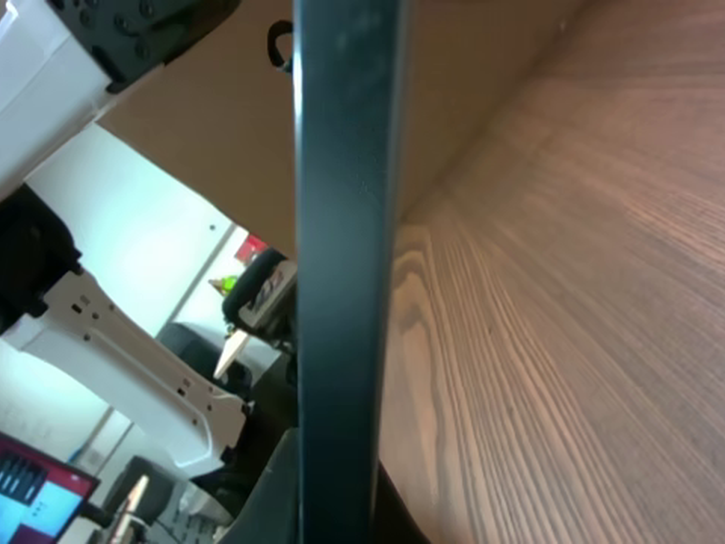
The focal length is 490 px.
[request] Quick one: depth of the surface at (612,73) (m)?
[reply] Roughly 0.579 m from the viewpoint.
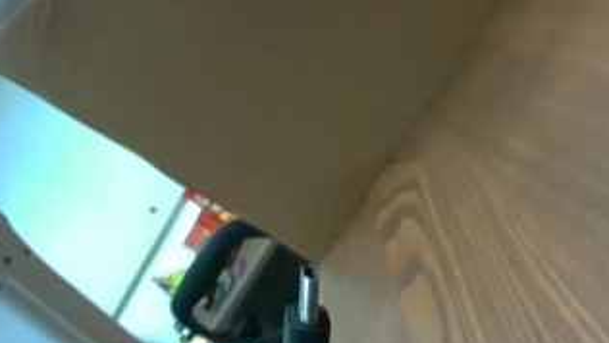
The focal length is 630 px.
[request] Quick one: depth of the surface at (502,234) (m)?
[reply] Roughly 0.508 m from the viewpoint.
